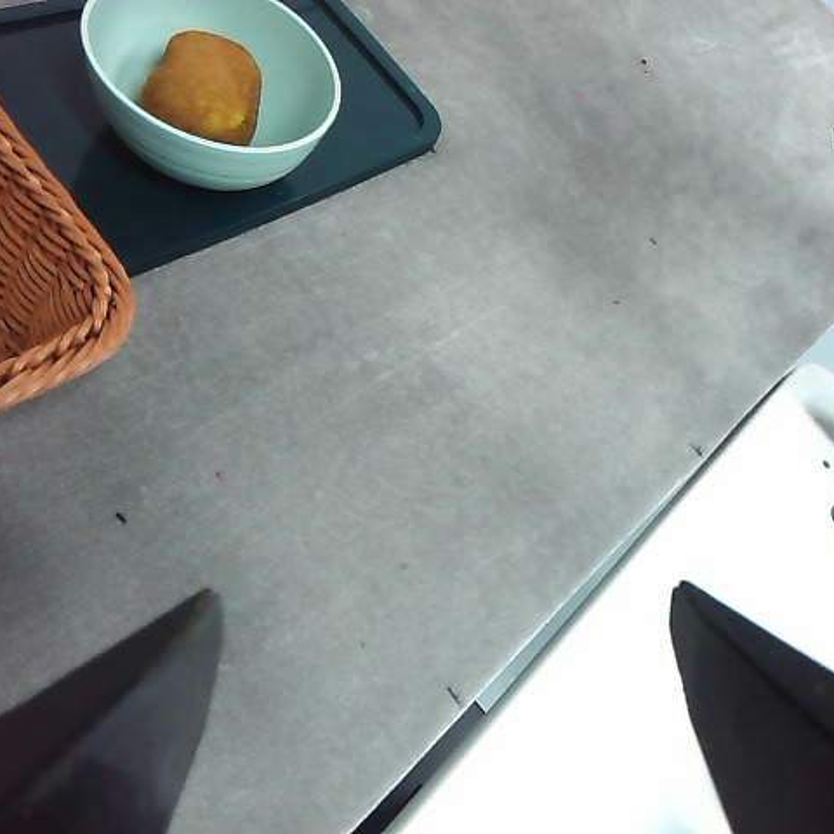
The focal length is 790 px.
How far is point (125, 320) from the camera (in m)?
0.295
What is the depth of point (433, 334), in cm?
43.0
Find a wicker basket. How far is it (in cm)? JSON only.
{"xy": [6, 291], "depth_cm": 32.3}
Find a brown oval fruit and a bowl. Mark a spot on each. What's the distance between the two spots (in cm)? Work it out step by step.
Brown oval fruit: pixel (202, 91), depth ≈ 38.0 cm
Bowl: pixel (125, 33), depth ≈ 40.2 cm
Offset across the image ≈ 6.0 cm
Depth offset = 40.2 - 38.0 = 2.2 cm
Total distance = sqrt(offset across the image^2 + depth offset^2) = sqrt(6.0^2 + 2.2^2) = 6.4 cm
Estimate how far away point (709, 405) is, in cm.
49.5
